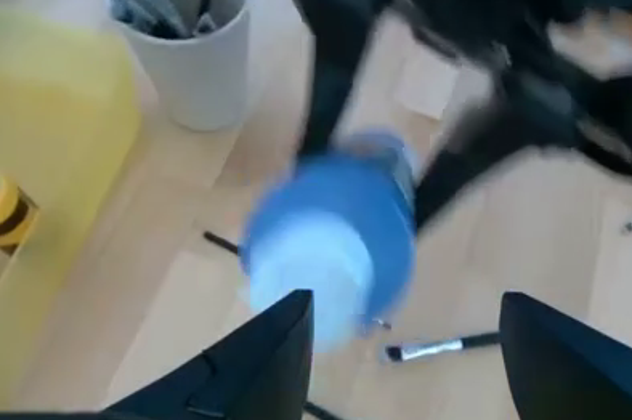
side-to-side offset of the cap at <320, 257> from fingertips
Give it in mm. left by 19 mm
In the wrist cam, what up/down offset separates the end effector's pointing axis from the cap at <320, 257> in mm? up by 6 mm
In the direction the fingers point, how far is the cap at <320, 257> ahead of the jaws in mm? approx. 15 mm
